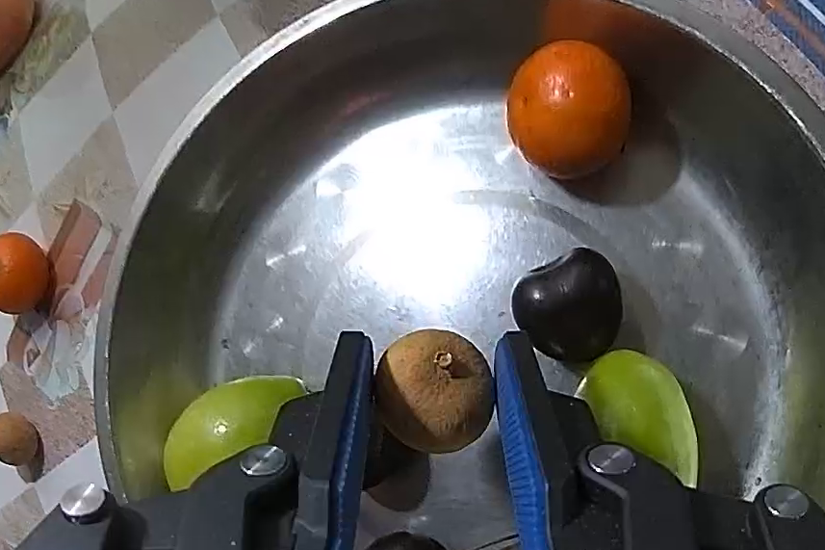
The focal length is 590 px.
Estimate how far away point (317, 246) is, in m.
0.189
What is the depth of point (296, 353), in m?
0.182
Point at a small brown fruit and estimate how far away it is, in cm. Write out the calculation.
Location: (431, 377)
Endpoints: (434, 329), (434, 452)
Size in pixels = 452 - 329 = 123 px
True size ≈ 2.7 cm
Distance = focal length * true size / size in pixels = 590 * 2.7 / 123 = 13.0 cm
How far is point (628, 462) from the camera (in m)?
0.076
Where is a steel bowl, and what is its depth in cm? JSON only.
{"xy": [346, 181], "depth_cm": 19.1}
